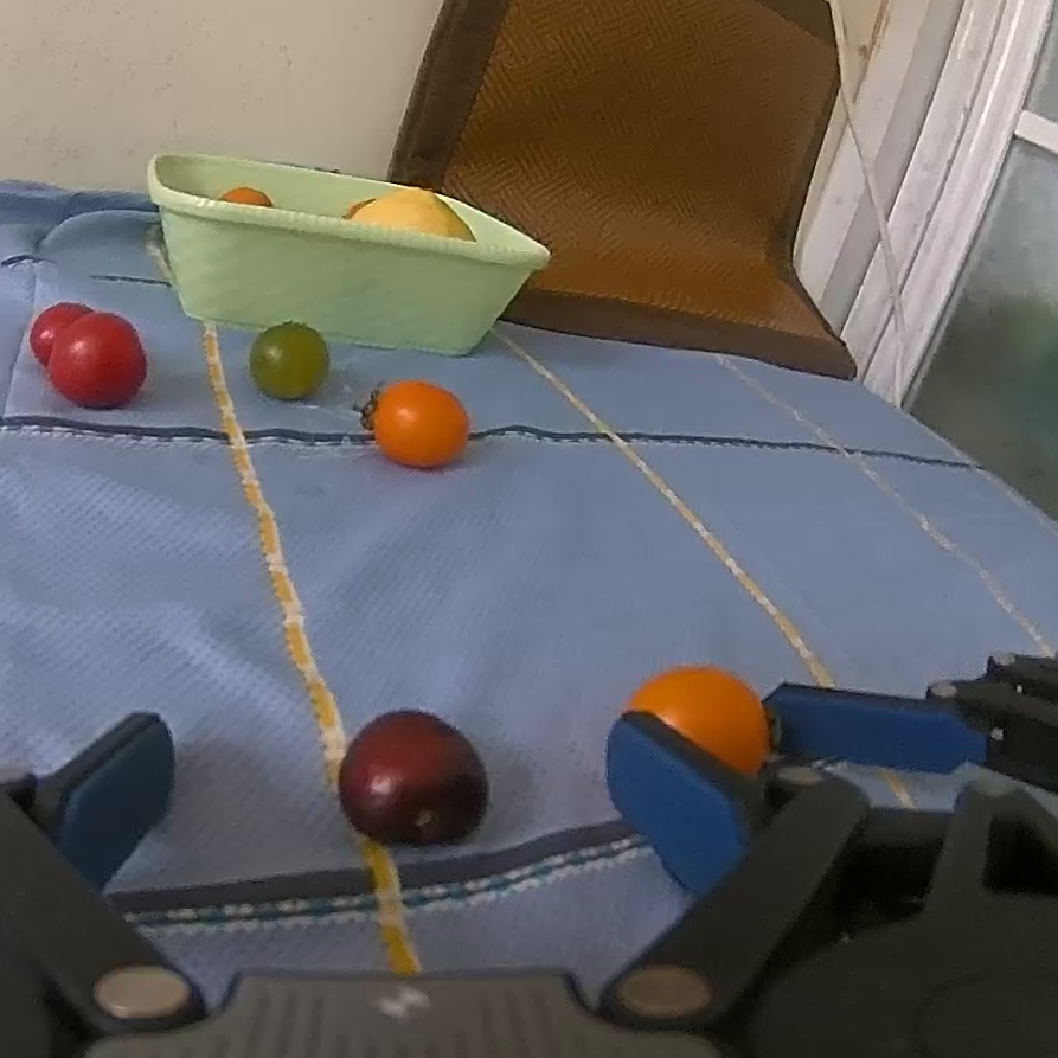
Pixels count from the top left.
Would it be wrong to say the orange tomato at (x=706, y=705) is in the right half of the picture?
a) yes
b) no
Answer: b) no
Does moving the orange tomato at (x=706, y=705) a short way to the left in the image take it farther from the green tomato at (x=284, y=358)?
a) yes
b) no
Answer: b) no
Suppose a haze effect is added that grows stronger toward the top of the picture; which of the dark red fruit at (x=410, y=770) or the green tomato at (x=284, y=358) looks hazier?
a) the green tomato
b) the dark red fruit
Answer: a) the green tomato
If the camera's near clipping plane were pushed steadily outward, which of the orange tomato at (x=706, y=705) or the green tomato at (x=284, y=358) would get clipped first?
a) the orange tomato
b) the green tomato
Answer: a) the orange tomato
